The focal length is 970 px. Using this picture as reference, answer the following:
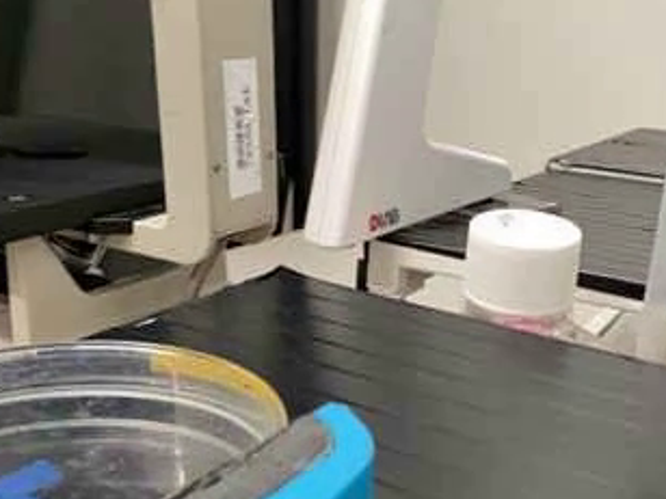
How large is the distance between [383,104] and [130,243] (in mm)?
141

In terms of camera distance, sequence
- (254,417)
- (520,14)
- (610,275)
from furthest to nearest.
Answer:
(520,14) > (610,275) > (254,417)

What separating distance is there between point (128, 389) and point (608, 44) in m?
1.373

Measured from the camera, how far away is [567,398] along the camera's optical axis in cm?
26.4

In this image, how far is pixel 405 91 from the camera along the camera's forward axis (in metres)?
0.489

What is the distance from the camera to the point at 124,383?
221 mm

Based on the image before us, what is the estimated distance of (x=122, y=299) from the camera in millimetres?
579

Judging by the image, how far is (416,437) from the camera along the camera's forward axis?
0.781 feet

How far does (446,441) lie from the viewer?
23.5 centimetres

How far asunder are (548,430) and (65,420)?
0.378ft

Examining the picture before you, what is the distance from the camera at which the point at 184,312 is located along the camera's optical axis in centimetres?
35.3

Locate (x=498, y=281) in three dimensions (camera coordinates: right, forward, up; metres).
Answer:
(0.059, 0.347, -0.011)

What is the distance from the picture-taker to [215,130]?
0.437 m

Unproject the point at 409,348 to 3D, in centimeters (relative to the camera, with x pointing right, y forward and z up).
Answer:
(2.4, 30.9, -3.2)

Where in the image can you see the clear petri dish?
(87, 437)

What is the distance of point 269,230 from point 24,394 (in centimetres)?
27.6

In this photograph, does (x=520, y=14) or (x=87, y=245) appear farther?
(x=520, y=14)

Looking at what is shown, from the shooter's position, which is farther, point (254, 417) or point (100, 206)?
point (100, 206)
